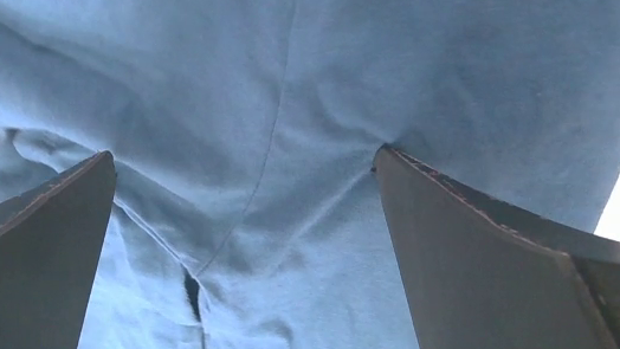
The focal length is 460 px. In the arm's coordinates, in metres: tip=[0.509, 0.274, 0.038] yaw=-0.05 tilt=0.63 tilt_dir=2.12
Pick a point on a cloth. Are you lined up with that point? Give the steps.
Cloth: at (237, 5)
Where the gripper would land, going straight down: (259, 146)
Error right in the image ~ -0.008 m
Error up in the image ~ 0.048 m
Image right, in the arm's axes = (cos(yaw), sin(yaw)) = (cos(-0.05), sin(-0.05)) = (0.999, -0.050)
Image up, in the arm's axes = (-sin(yaw), cos(yaw)) = (0.050, 0.999)
Move = error right * image right + error up * image up = -0.008 * (0.999, -0.050) + 0.048 * (0.050, 0.999) = (-0.006, 0.048) m
Target = tip + move = (0.509, 0.274) + (-0.006, 0.048) = (0.503, 0.322) m
Distance to move = sqrt((-0.006)**2 + 0.048**2) = 0.048 m
Lined up (within 0.02 m)? 0.048 >= 0.02, so no
